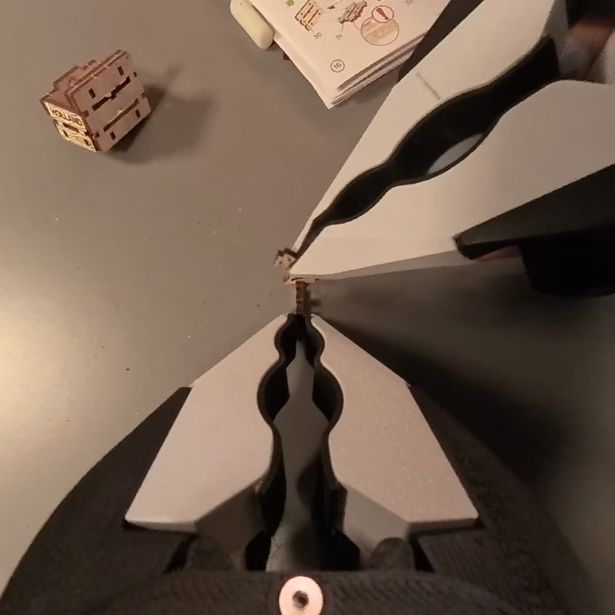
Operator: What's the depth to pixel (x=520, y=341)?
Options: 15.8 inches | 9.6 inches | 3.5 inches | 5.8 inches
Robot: 5.8 inches
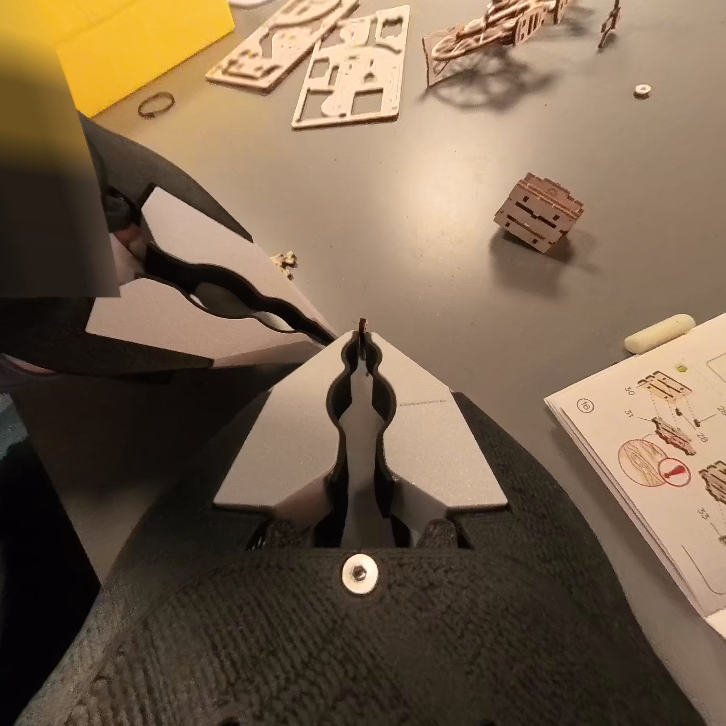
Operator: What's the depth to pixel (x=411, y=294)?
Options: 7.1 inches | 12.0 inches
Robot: 7.1 inches
